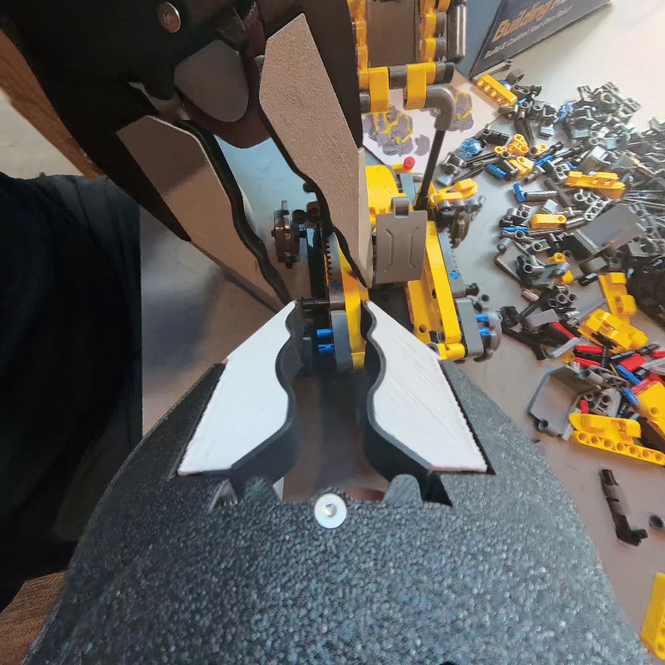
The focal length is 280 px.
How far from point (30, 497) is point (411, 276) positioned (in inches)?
13.33

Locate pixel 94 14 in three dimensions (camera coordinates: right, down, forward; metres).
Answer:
(-0.066, -0.088, 0.078)

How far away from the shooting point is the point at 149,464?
0.06 m

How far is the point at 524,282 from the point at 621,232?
7.4 centimetres

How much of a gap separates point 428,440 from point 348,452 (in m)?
0.12

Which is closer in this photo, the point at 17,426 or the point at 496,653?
the point at 496,653

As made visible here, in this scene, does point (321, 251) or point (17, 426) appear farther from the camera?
point (17, 426)

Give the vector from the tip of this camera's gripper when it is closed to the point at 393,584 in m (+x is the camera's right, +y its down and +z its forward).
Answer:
(0.010, 0.053, -0.110)

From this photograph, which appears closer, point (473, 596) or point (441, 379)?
point (473, 596)

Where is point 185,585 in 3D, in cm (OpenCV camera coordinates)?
(-2.2, 3.9, 4.3)

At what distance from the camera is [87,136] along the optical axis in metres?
0.10

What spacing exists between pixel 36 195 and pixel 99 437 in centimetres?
22.5

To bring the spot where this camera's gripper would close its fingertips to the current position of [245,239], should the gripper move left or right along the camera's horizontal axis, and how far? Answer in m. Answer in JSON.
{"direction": "left", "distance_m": 0.037}

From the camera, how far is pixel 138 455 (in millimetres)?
65

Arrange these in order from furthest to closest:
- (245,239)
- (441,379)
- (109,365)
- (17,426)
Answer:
1. (109,365)
2. (17,426)
3. (245,239)
4. (441,379)

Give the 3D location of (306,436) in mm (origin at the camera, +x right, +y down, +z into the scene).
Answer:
(-17, 66, 177)

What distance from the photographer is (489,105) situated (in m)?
0.25

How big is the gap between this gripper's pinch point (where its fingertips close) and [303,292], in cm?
5.4

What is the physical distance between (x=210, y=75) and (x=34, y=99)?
3.414ft

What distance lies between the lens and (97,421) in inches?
10.10

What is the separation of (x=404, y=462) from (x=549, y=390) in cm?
17.7

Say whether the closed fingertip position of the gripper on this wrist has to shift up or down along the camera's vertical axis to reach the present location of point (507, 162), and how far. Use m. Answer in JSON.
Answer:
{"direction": "up", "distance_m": 0.125}

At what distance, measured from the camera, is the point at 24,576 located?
318 mm

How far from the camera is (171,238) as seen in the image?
207mm

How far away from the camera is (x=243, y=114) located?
0.389 ft

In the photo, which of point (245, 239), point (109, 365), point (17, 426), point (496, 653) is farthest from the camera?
point (109, 365)

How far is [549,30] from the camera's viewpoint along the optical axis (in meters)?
0.26
